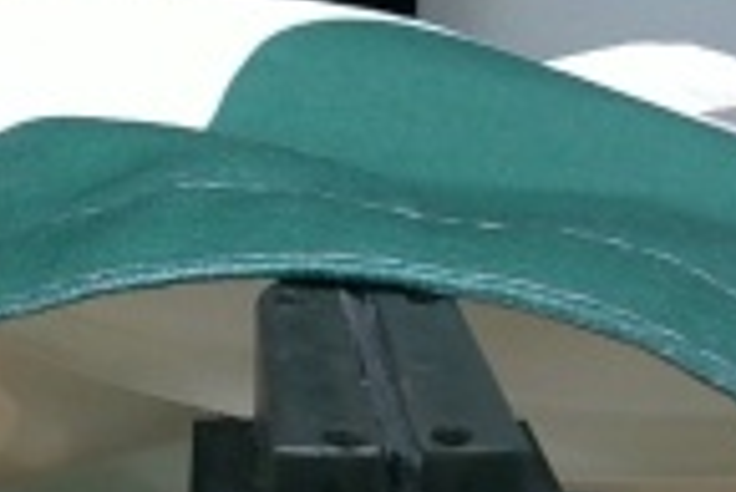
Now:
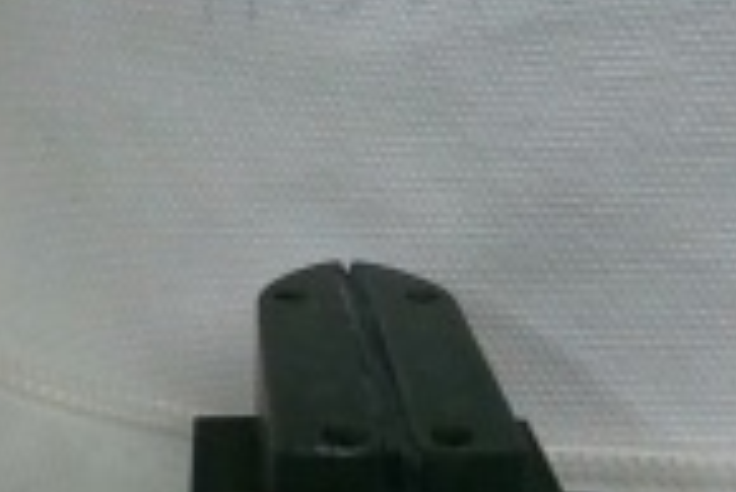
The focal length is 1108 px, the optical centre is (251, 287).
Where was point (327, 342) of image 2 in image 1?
on the gripper
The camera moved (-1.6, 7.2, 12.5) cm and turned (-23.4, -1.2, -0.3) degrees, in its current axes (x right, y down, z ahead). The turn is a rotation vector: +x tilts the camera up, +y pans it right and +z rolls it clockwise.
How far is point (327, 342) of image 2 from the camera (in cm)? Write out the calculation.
Same point in image 1: it moves with the camera, so can't triangulate
Depth by eye ~ 9.4 cm
